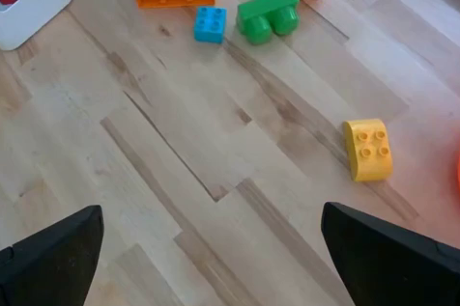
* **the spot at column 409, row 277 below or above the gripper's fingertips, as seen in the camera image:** below
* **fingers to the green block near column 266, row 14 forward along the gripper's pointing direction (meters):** 0.276
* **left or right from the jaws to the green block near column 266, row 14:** right
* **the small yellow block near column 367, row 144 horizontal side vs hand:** right
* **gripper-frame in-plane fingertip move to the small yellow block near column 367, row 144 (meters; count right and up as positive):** [0.158, -0.029]
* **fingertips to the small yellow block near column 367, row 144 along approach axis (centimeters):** 19.3
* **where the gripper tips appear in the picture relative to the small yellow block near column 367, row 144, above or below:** below
